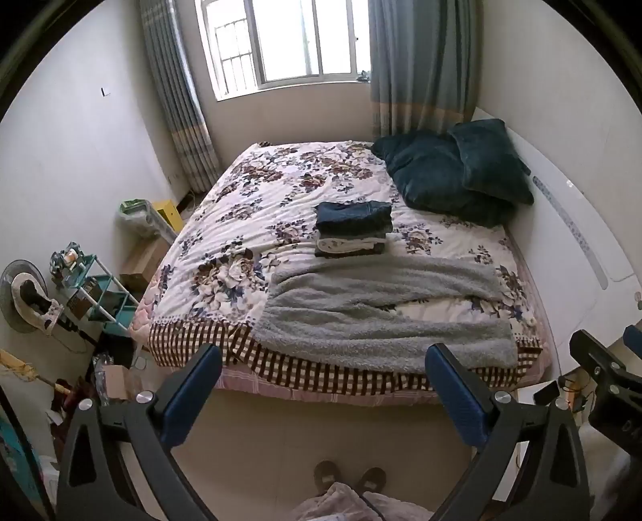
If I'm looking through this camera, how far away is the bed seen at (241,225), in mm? Estimated at 1153 millimeters.
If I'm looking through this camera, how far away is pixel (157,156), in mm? Estimated at 1760 millimeters.
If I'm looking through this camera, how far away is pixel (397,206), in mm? Estimated at 1171 millimeters.
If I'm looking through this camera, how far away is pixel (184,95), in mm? Estimated at 1490 millimeters.
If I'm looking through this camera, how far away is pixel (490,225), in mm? Estimated at 1030 millimeters.
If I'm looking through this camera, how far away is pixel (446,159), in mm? Estimated at 1057 millimeters.
